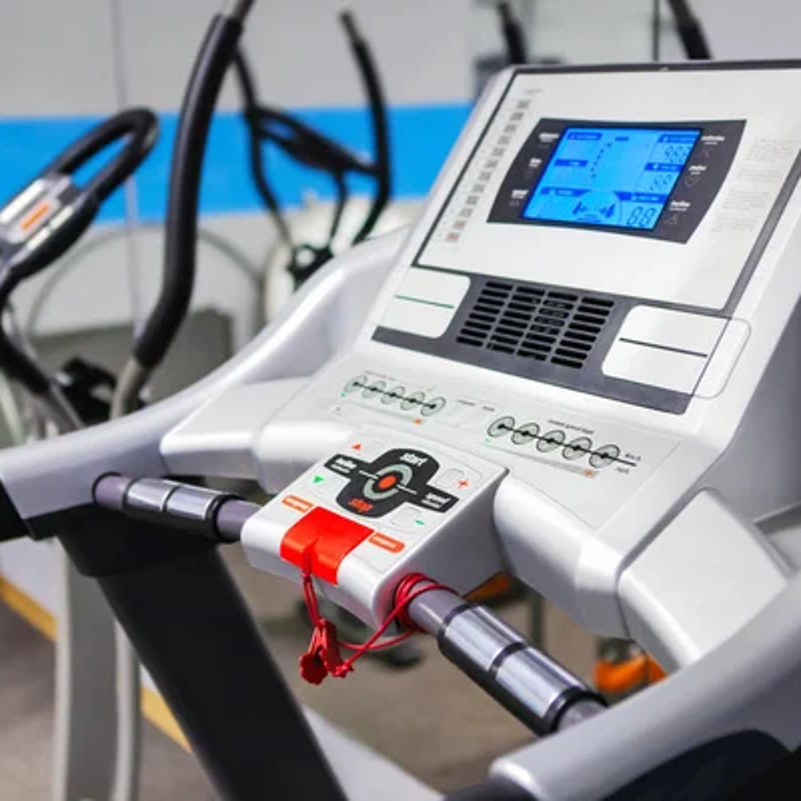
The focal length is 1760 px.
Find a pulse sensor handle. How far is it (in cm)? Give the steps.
Position in the image: (505, 663)
Endpoints: (415, 597), (585, 719)
Size in pixels = sqrt((585 - 415)^2 + (719 - 597)^2) = 209 px
Physical size: about 15.4 cm
Depth = focal length * physical size / size in pixels = 1760 * 15.4 / 209 = 129.7 cm
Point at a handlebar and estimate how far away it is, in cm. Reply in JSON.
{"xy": [39, 237], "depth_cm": 214.2}
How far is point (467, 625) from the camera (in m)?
1.335
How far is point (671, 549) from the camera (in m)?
1.345
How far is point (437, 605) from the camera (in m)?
1.361
